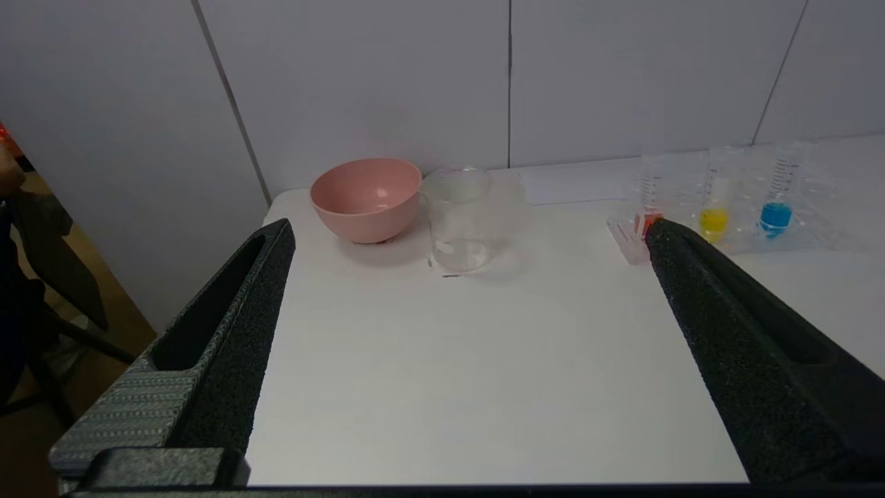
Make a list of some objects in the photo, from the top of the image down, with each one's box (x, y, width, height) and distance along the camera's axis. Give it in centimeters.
1. clear graduated tube: [758, 142, 51, 97]; 50.2 cm
2. clear graduated tube: [699, 147, 46, 96]; 64.7 cm
3. clear test tube rack: [607, 147, 239, 118]; 56.9 cm
4. clear graduated tube: [634, 156, 30, 85]; 57.3 cm
5. pink bowl: [310, 158, 112, 85]; 64.2 cm
6. white paper sheet: [516, 158, 124, 47]; 65.2 cm
7. clear glass beaker: [421, 167, 72, 106]; 66.0 cm
8. dark chair: [0, 191, 135, 237]; 91.8 cm

